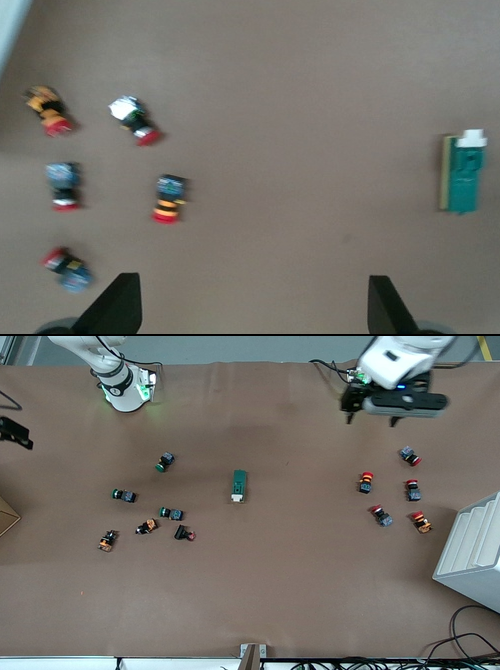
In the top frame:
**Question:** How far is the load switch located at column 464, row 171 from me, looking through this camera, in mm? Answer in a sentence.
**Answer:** The z-distance from the camera to the load switch located at column 464, row 171 is 602 millimeters.

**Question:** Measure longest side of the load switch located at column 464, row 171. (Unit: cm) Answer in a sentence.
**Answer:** The overall length of the load switch located at column 464, row 171 works out to 13.5 centimeters.

